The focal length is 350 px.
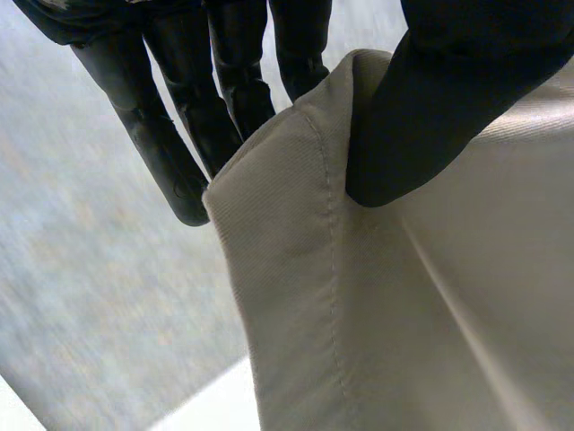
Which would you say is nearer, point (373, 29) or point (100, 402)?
point (100, 402)

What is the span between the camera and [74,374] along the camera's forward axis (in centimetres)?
68.0

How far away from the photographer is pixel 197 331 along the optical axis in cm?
75.7

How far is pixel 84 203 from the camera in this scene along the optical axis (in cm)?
67.6

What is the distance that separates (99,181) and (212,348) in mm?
419

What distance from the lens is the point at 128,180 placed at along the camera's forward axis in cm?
70.1

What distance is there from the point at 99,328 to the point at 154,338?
0.109 metres

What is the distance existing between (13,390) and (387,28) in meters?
1.148

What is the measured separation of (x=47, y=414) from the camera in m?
0.666

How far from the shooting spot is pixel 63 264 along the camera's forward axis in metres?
0.667

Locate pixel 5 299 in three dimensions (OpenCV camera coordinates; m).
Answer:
(-0.516, 0.148, 0.638)

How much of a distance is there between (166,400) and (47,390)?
0.221 metres

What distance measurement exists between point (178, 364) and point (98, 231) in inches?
12.73

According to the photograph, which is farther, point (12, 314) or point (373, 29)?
point (373, 29)

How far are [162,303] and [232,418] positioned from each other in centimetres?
26.5

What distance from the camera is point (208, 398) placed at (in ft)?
2.370

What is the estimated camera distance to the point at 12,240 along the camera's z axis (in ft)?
2.094

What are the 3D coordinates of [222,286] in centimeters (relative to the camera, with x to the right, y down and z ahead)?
(-14.2, 15.0, 77.1)

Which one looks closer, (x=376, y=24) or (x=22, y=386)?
(x=22, y=386)

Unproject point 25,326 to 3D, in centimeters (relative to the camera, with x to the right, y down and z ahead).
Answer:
(-48.9, 20.1, 65.0)

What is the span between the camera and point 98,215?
2.246 feet
